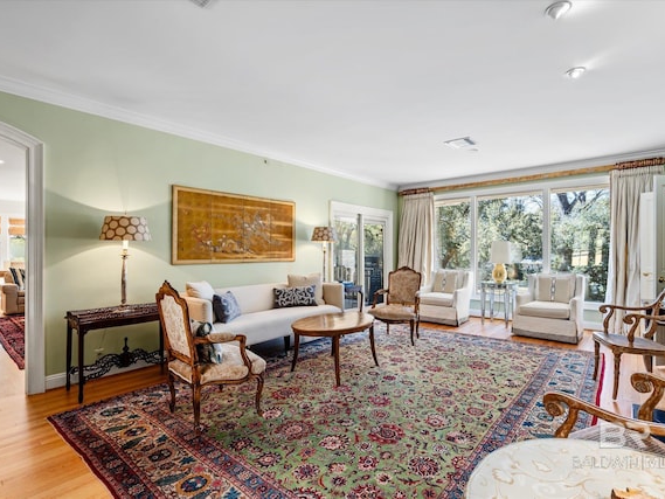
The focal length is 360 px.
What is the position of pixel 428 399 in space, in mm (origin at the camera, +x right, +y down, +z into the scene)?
(778, 1209, 2857)

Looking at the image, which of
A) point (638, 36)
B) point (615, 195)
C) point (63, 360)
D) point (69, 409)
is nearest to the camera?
point (638, 36)

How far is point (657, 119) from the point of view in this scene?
12.1ft

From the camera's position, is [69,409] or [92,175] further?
[92,175]

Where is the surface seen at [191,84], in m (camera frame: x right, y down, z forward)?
(-1.21, -1.42, 3.10)

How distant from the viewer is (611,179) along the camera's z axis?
5.10 m

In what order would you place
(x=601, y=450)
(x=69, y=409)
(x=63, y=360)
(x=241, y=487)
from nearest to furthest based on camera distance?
(x=601, y=450) < (x=241, y=487) < (x=69, y=409) < (x=63, y=360)

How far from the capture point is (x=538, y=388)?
3056 mm

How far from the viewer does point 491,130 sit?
4.08 meters

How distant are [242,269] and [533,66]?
12.4 feet

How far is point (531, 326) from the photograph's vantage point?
4.86 metres

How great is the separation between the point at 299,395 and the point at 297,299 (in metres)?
1.79

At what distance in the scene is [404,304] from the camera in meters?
5.30

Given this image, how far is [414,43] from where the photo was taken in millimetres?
2416

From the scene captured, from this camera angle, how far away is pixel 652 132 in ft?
13.4

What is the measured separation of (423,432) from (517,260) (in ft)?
15.9

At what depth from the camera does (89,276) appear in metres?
3.47

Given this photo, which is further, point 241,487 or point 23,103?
point 23,103

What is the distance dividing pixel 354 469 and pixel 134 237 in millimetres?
2731

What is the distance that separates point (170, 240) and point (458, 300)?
424 centimetres

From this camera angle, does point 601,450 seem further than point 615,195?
No

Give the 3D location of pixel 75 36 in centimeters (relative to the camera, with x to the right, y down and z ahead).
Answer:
(-172, -142, 244)

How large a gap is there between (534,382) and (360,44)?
318cm
